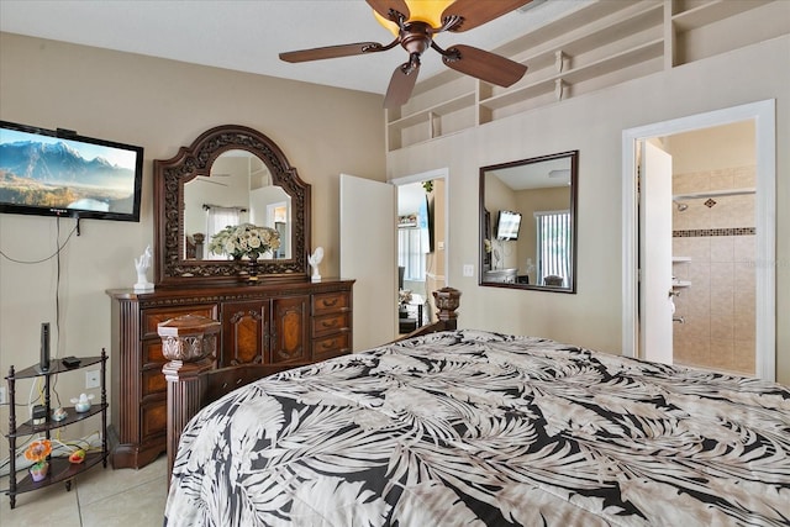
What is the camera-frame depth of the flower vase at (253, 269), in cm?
334.1
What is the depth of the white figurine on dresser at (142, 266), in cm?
270.7
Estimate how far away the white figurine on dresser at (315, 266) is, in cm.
360.7
